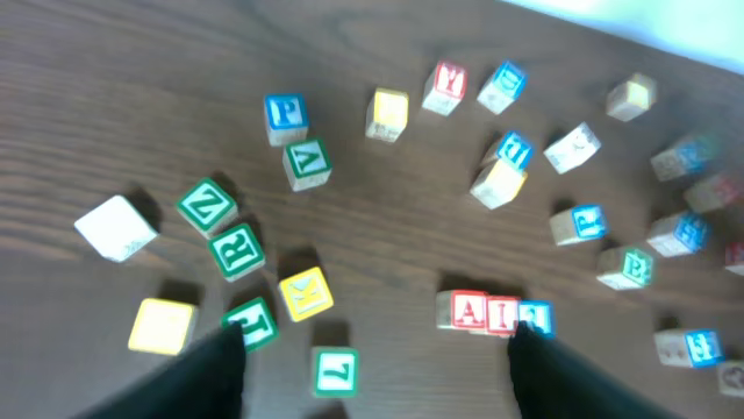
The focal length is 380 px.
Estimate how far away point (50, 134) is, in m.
0.274
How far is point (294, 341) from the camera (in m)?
0.283
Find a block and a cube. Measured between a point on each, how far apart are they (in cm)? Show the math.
Block: pixel (114, 228), depth ≈ 24.2 cm
Cube: pixel (285, 112), depth ≈ 29.4 cm
Offset across the image ≈ 13.2 cm
Depth offset = 29.4 − 24.2 = 5.2 cm
Distance = √(offset across the image² + depth offset²) = √(13.2² + 5.2²) = 14.2 cm
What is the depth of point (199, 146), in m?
0.302
